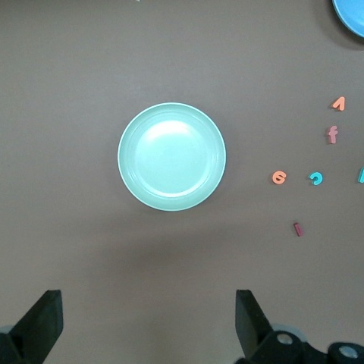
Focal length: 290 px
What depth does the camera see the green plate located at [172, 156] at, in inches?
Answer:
21.9 inches.
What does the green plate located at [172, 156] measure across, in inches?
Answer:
7.8 inches.
